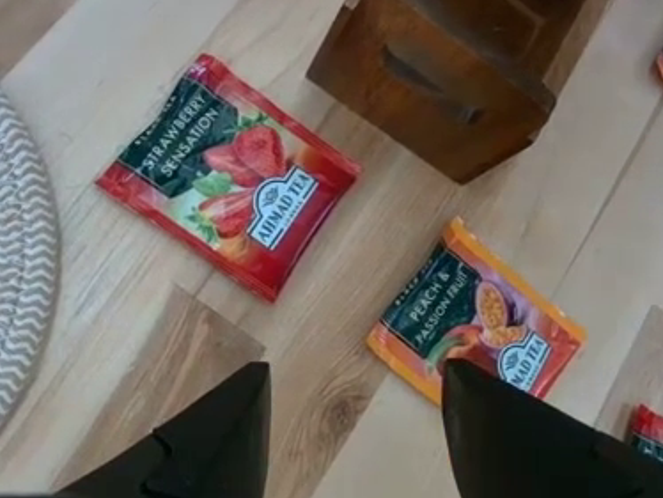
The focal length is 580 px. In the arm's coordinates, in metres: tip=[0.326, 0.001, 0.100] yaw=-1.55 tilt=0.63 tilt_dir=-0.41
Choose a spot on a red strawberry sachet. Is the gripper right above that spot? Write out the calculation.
Red strawberry sachet: at (227, 174)
Where the gripper would land: (255, 401)
Offset right in the image ≈ -0.013 m
Offset up in the image ≈ 0.081 m
Image right, in the arm's axes = (cos(yaw), sin(yaw)) = (cos(-1.55), sin(-1.55)) = (0.021, -1.000)
Image up, in the arm's axes = (-sin(yaw), cos(yaw)) = (1.000, 0.021)
Move = offset right × image right + offset up × image up = -0.013 × (0.021, -1.000) + 0.081 × (1.000, 0.021) = (0.081, 0.015) m
New position = tip + move = (0.326, 0.001) + (0.081, 0.015) = (0.407, 0.016) m
Distance to move = √(0.081² + 0.015²) = 0.082 m
Lined up (within 0.02 m)? 0.082 ≥ 0.02, so no
